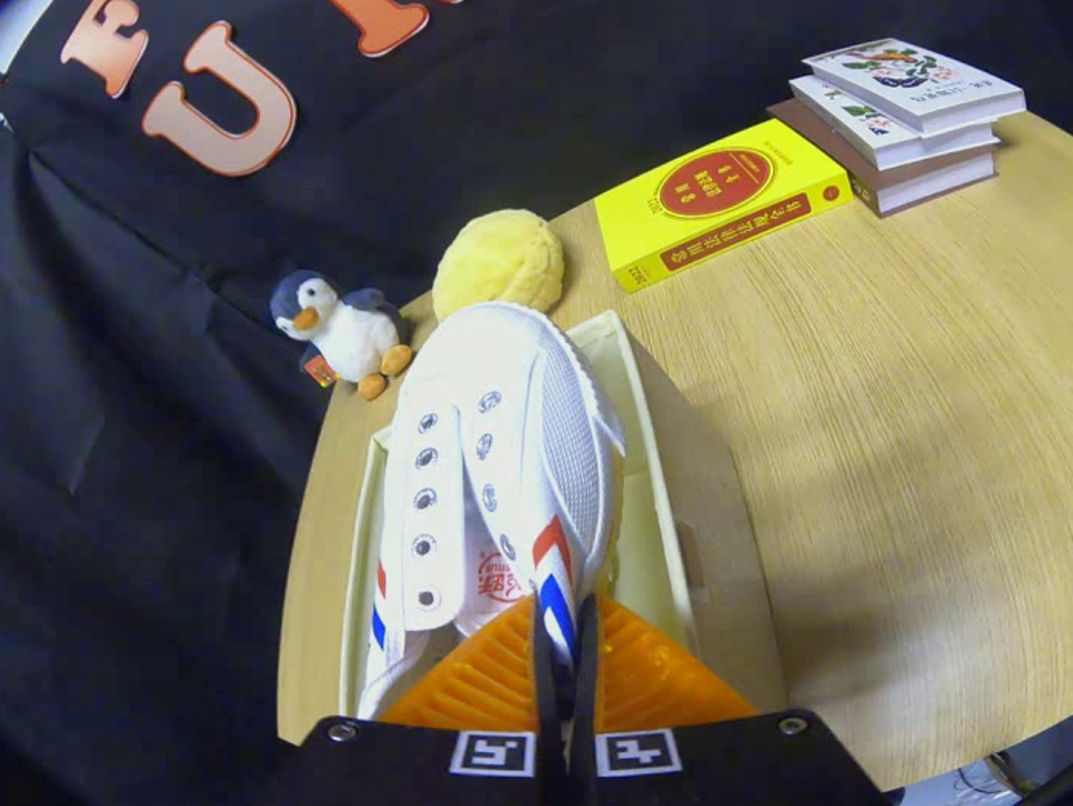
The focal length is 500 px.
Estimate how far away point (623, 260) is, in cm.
50.9
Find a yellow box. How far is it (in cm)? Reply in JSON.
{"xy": [755, 182], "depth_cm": 46.5}
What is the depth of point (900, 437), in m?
0.281
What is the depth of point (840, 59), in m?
0.432
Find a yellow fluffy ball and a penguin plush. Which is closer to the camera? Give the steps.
Yellow fluffy ball: pixel (503, 262), depth ≈ 53.1 cm
Penguin plush: pixel (352, 328), depth ≈ 67.3 cm
Comparison: 53.1 < 67.3
Closer to the camera: yellow fluffy ball
